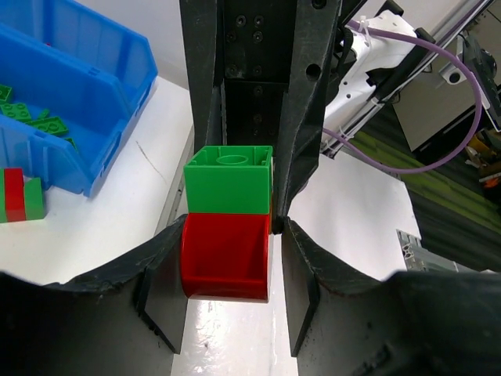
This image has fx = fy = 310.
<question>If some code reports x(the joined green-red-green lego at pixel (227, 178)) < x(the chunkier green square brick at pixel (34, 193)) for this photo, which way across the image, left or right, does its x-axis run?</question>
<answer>Left.</answer>
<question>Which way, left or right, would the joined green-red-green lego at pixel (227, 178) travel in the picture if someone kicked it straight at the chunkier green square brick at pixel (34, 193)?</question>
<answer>Left.</answer>
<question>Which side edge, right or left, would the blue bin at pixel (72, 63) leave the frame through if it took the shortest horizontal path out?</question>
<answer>Left.</answer>
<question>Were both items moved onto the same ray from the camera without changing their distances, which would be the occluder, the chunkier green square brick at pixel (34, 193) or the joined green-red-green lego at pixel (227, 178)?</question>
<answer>The joined green-red-green lego.</answer>
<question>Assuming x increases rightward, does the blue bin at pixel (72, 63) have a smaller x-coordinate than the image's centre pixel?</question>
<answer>Yes.</answer>
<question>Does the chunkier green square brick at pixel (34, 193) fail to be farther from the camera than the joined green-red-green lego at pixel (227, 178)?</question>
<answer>No.</answer>
